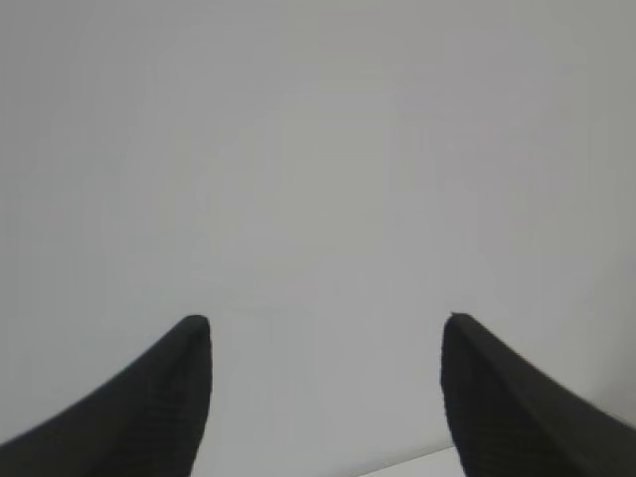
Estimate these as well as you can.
Quick one: depth of point 400,140? Reply in plain English. -> It's about 0.597 metres away.
At what distance from the camera does point 385,418 appear? Reply in plain English. -> The depth is 0.755 metres.
Nearer to camera: point 106,125, or point 562,425? Reply in plain English. -> Point 562,425, I think.
Point 98,201 — depth? Reply in plain English. -> 0.487 metres or so.
Depth reading at point 433,326? Reply in plain English. -> Maybe 0.729 metres.
is point 138,330 closer than 0.9 metres to the camera -> yes
